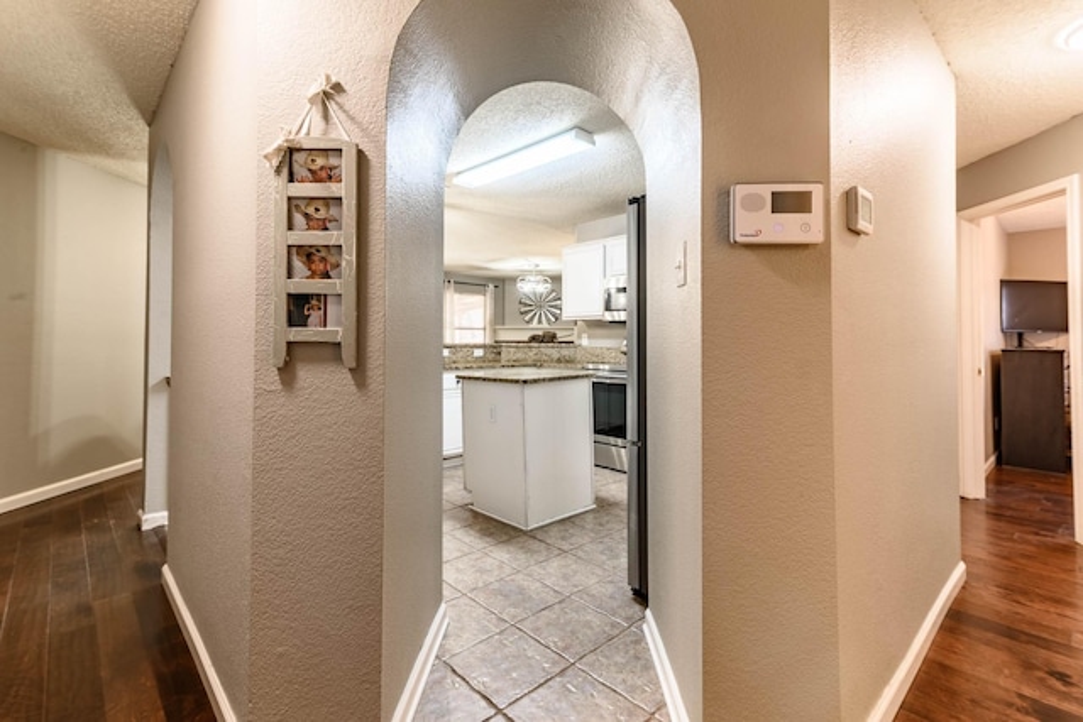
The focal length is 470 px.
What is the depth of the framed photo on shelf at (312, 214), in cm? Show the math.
Endpoints: (291, 216), (341, 216)
Physical size ≈ 12.7 cm
Size in the image = 341 - 291 = 50 px
Distance = focal length · physical size / size in the image = 470 · 12.7 / 50 = 119.4 cm
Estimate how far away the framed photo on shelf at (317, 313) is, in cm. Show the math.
Endpoints: (287, 311), (341, 311)
Physical size ≈ 13.7 cm
Size in the image = 341 - 287 = 54 px
Distance = focal length · physical size / size in the image = 470 · 13.7 / 54 = 119.2 cm
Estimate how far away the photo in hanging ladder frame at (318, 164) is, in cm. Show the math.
Endpoints: (289, 166), (342, 166)
Physical size ≈ 13.1 cm
Size in the image = 342 - 289 = 53 px
Distance = focal length · physical size / size in the image = 470 · 13.1 / 53 = 116.2 cm
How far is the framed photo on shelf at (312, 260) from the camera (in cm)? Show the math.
Endpoints: (289, 262), (341, 262)
Physical size ≈ 13.2 cm
Size in the image = 341 - 289 = 52 px
Distance = focal length · physical size / size in the image = 470 · 13.2 / 52 = 119.3 cm
